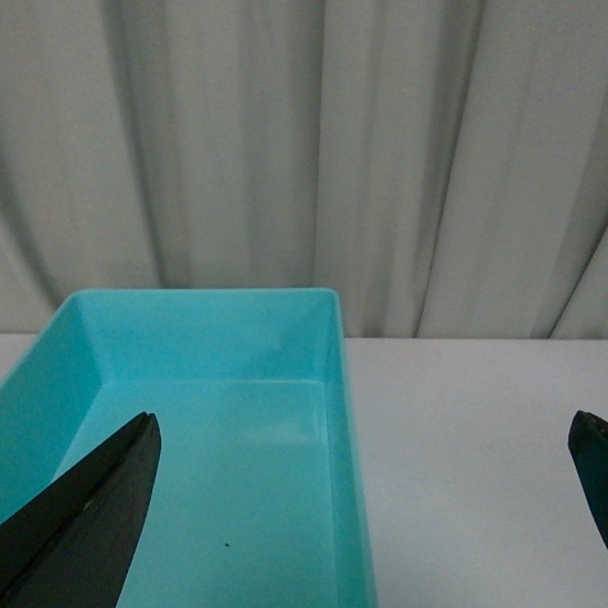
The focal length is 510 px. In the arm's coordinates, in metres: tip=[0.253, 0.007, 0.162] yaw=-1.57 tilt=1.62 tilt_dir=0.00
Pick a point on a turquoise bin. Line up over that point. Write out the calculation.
Turquoise bin: at (343, 419)
Going straight down, the gripper lands: below the image
Offset right in the image ≈ 0.017 m
Offset up in the image ≈ 0.190 m
Image right, in the arm's axes = (cos(yaw), sin(yaw)) = (cos(-1.57), sin(-1.57)) = (0.001, -1.000)
Image up, in the arm's axes = (-sin(yaw), cos(yaw)) = (1.000, 0.001)
Move = offset right × image right + offset up × image up = 0.017 × (0.001, -1.000) + 0.190 × (1.000, 0.001) = (0.190, -0.017) m
Goal = tip + move = (0.253, 0.007) + (0.190, -0.017) = (0.443, -0.010) m
Distance to move = √(0.190² + (-0.017)²) = 0.191 m
Lined up before the move (within 0.02 m)? 0.191 ≥ 0.02, so no
